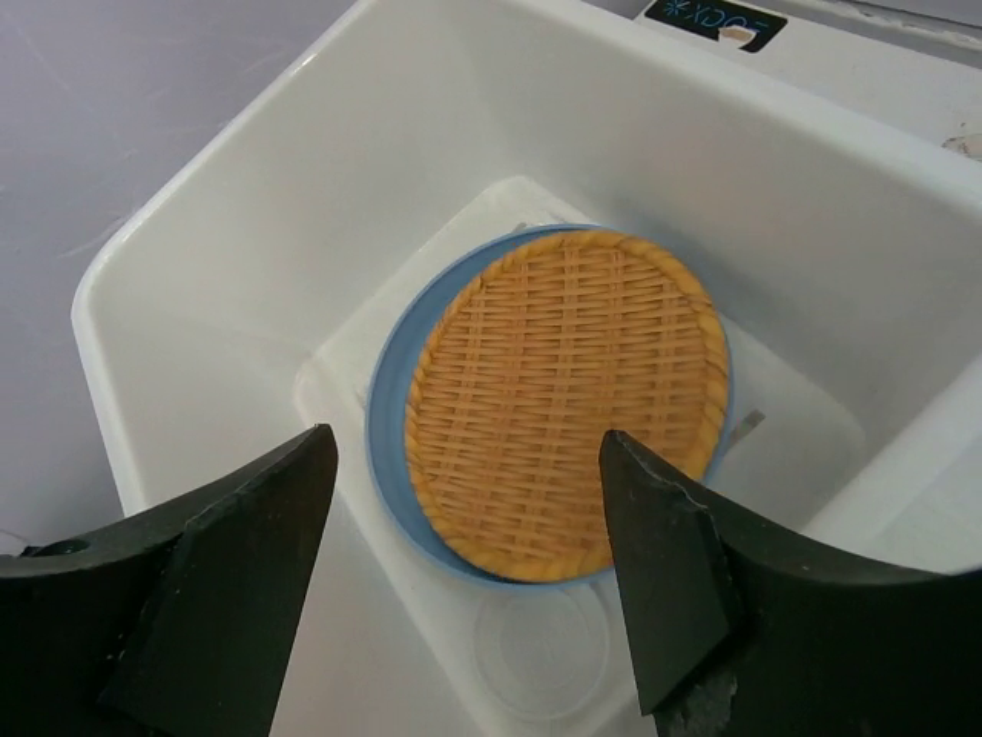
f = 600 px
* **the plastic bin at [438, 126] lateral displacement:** 2.9 cm left
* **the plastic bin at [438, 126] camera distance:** 37.5 cm
